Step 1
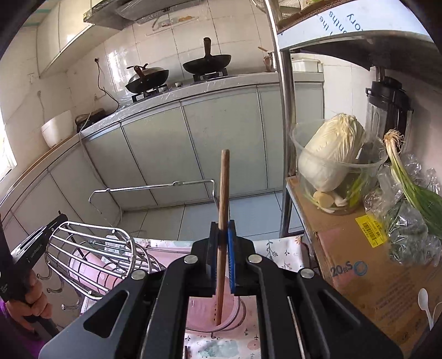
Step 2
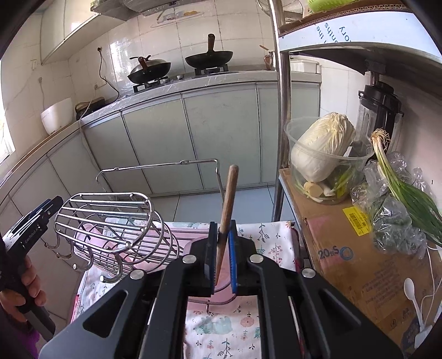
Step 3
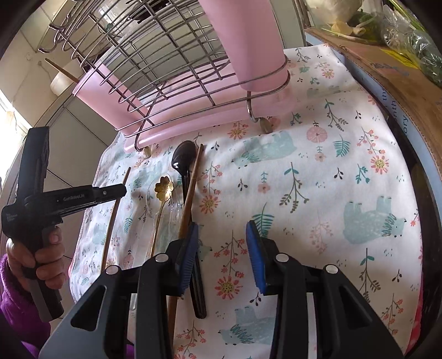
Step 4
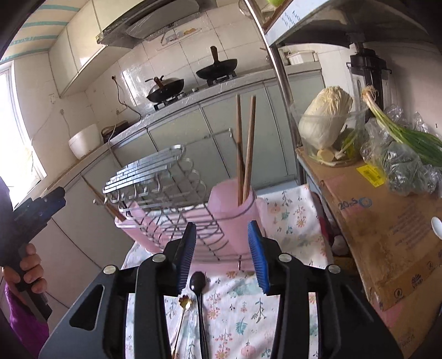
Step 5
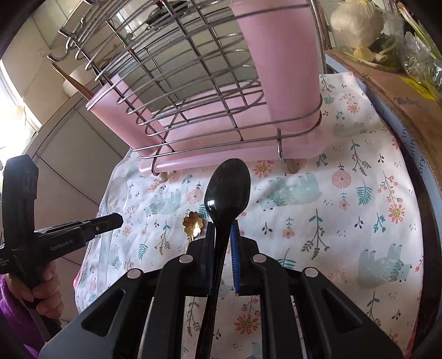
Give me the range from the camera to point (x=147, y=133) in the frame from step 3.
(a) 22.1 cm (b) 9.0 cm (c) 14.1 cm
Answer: a
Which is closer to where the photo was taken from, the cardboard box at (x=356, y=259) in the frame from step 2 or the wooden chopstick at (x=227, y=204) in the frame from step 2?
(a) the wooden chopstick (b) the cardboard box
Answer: a
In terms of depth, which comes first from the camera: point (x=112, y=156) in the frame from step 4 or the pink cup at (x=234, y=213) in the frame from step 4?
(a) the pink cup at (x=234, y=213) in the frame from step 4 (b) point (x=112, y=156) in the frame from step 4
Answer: a
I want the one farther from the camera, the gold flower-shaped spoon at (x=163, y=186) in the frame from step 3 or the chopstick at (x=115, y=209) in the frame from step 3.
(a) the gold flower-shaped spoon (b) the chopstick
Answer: b
